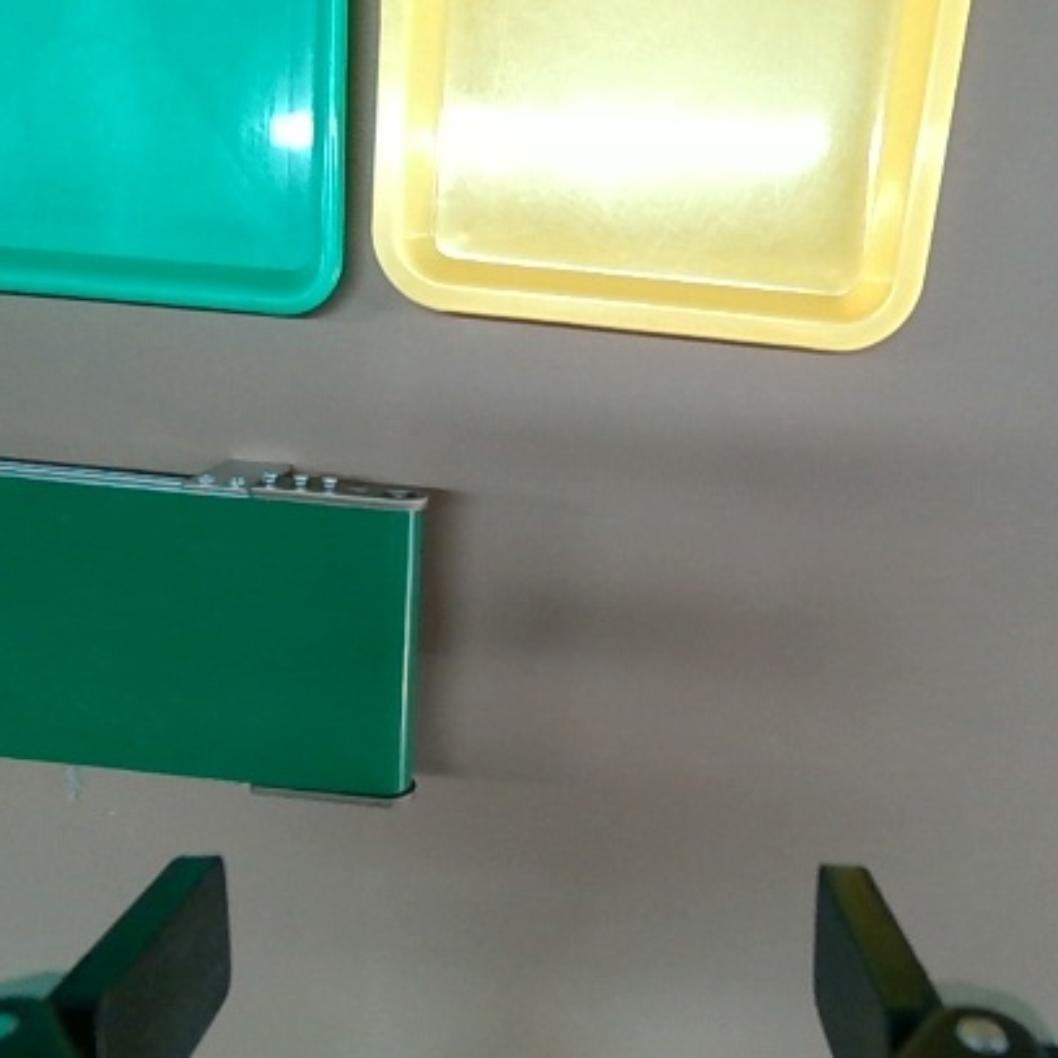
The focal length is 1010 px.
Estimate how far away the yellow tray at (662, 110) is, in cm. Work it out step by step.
True size ≈ 26.8 cm
Edges: (378, 104), (948, 124)
Size in the image = √((948 − 378)² + (124 − 104)²) = 570 px
Depth = focal length × true size / size in the image = 1010 × 26.8 / 570 = 47.5 cm
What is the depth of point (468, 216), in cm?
50.5
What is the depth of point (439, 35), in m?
0.484
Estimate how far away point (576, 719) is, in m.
0.570
